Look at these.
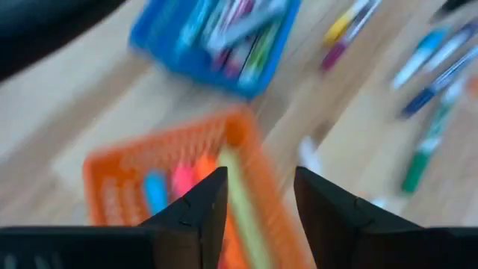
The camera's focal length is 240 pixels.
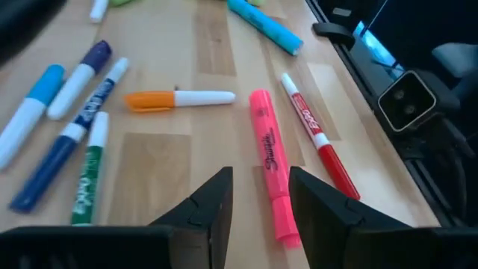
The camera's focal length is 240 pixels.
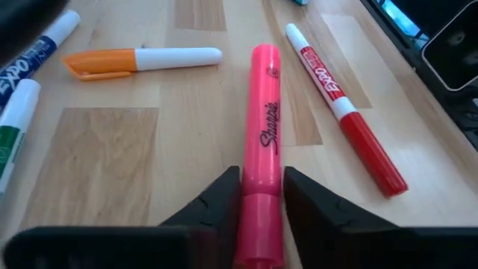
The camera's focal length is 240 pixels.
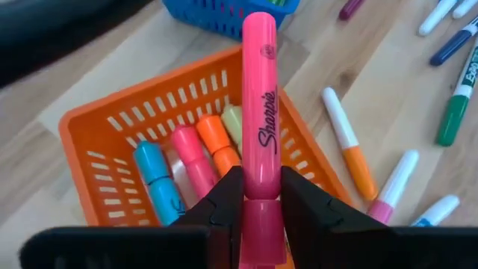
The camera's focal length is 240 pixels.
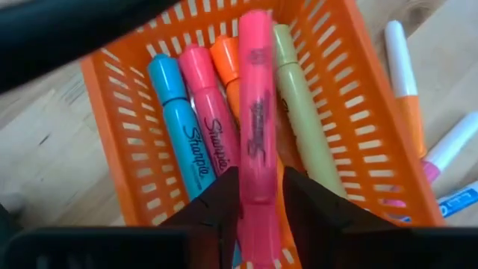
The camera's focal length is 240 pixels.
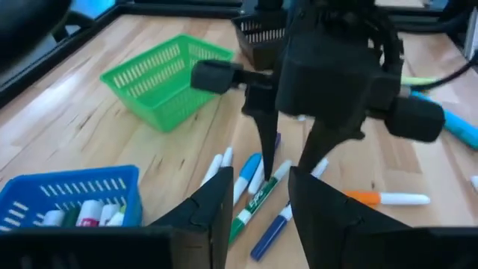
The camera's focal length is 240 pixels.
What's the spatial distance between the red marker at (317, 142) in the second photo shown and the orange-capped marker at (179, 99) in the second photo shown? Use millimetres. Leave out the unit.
116

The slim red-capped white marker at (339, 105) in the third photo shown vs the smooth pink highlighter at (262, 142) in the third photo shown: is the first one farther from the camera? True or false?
true

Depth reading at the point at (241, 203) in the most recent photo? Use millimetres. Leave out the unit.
251

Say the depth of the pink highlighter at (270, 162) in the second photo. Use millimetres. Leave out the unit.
166

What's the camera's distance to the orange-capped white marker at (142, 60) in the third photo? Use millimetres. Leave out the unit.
136

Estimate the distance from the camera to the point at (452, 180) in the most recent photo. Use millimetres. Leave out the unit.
262

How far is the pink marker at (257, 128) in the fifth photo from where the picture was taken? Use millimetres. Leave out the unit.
100

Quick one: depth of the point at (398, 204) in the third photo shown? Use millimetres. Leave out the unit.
118

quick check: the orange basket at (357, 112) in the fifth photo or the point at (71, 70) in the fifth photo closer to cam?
orange basket at (357, 112) in the fifth photo

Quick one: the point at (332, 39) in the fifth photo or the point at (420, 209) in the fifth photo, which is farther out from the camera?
point at (332, 39) in the fifth photo

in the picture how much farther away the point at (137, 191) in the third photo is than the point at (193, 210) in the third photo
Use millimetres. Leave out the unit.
37

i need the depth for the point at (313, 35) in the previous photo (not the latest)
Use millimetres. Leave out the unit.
132

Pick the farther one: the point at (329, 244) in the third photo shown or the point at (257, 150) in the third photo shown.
point at (257, 150) in the third photo shown

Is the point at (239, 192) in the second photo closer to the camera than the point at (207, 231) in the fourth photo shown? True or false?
false

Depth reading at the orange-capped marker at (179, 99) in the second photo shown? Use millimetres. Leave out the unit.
190

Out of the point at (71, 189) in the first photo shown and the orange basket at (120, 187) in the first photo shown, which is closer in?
orange basket at (120, 187) in the first photo shown

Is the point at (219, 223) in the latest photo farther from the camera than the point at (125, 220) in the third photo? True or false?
false

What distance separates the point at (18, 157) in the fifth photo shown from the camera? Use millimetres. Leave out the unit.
143

